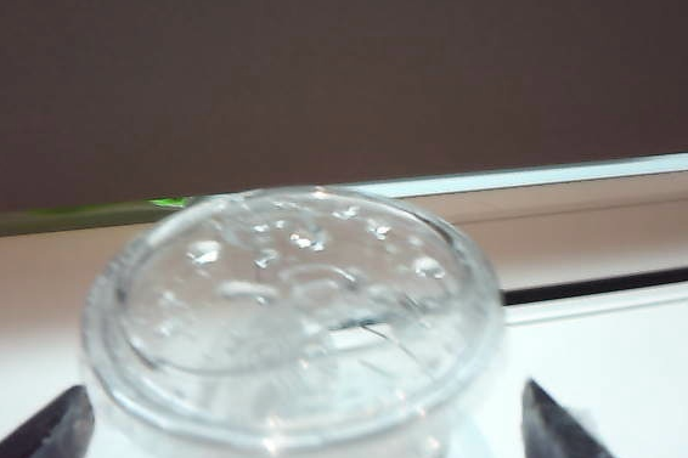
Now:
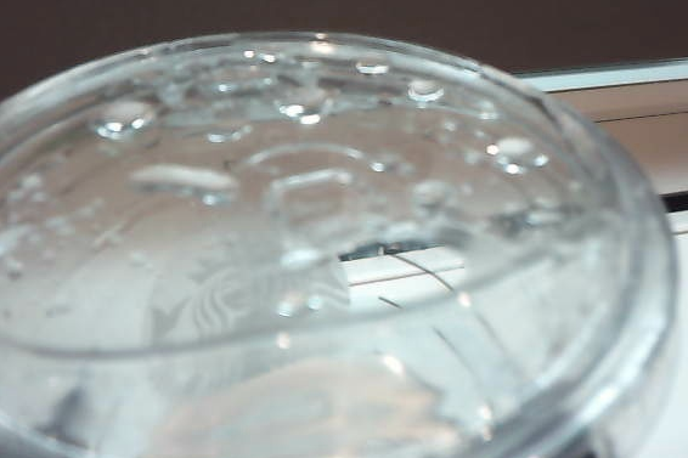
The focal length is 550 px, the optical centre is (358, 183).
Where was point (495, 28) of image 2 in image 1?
[475, 138]
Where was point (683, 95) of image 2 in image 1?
[645, 191]
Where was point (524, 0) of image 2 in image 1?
[498, 116]
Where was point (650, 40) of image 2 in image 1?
[612, 145]
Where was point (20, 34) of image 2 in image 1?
[91, 150]
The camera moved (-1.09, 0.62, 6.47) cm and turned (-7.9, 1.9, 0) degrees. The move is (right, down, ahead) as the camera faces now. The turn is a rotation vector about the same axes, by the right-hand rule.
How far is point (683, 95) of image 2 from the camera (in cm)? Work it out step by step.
In image 1: (645, 191)
Lens distortion: small
Without the rotation = (645, 191) rotated by (7.9, -1.9, 0) degrees = (624, 115)
Disparity in x = 624 - 683 = -59 px
Pixels from centre = 624 - 358 = 266 px
Depth = (focal length · move right - pixels from centre · move ahead) / disparity = (550 · (-1.09) - 266 · 6.47) / (-59) = (-599.5 - 1721.02) / (-59) = -2320.52 / (-59) = 39.3 cm
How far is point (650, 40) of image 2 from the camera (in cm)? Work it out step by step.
In image 1: (612, 145)
Lens distortion: small
Without the rotation = (612, 145) rotated by (7.9, -1.9, 0) degrees = (595, 69)
Disparity in x = 595 - 650 = -55 px
Pixels from centre = 595 - 358 = 237 px
Depth = (focal length · move right - pixels from centre · move ahead) / disparity = (550 · (-1.09) - 237 · 6.47) / (-55) = (-599.5 - 1533.39) / (-55) = -2132.89 / (-55) = 38.8 cm
